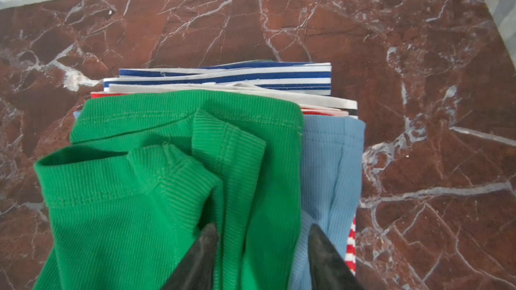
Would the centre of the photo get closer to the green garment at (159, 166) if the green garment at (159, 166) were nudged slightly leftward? no
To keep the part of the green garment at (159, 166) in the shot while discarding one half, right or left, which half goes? right
